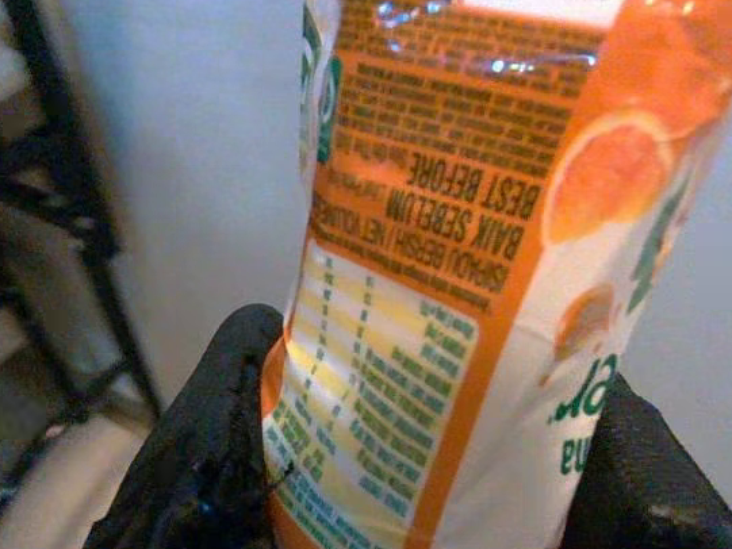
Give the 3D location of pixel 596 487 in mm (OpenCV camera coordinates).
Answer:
(26, 24, 64)

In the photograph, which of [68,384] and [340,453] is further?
[68,384]

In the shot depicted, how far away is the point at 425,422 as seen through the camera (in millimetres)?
56

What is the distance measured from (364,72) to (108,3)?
0.428 meters

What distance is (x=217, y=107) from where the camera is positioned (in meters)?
0.414

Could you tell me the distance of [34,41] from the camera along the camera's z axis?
0.397m

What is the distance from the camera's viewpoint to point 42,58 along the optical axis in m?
0.405

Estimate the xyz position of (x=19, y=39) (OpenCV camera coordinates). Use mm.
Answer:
(-250, -170, 395)

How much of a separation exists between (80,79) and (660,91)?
507 mm

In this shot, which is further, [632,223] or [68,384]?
[68,384]

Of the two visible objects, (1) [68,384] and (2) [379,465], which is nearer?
(2) [379,465]

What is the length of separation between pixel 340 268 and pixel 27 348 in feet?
2.962

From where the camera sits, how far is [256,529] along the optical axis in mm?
61

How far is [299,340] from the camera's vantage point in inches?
2.47

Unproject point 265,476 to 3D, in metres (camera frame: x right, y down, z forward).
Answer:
(-0.012, 0.023, 0.063)

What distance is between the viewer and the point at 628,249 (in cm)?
6.0

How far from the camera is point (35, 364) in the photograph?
32.60 inches

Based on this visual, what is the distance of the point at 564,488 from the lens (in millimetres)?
61

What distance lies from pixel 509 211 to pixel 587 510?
0.036m

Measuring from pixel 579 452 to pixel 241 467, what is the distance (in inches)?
1.45

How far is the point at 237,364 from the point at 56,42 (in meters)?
0.482
